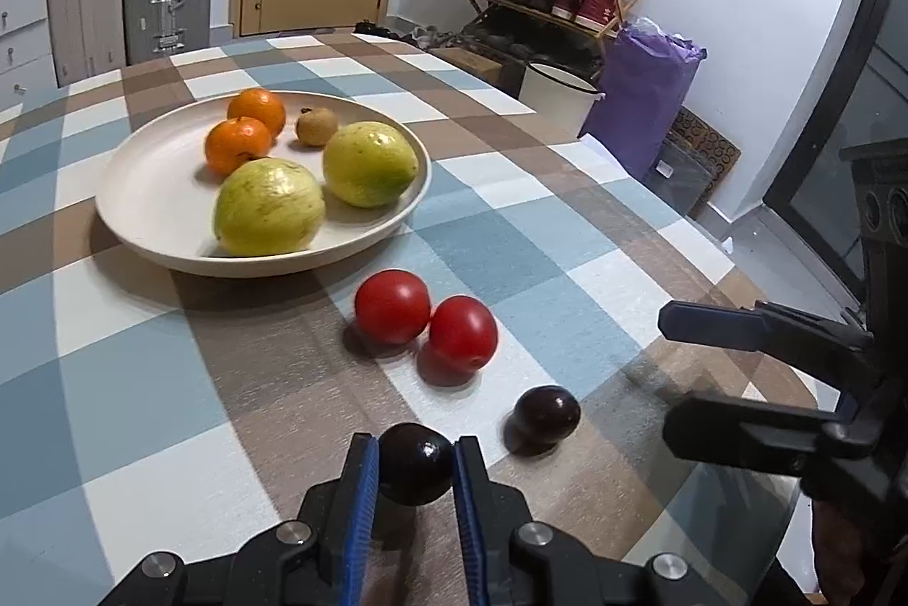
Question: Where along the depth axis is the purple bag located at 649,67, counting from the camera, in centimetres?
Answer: Approx. 101cm.

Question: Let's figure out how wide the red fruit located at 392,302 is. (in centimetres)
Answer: Approx. 3cm.

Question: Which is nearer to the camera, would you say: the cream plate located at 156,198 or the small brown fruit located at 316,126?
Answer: The cream plate.

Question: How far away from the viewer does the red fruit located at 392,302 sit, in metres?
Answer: Approx. 0.17m.

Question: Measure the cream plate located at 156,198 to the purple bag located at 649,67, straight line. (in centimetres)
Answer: Approx. 135cm.

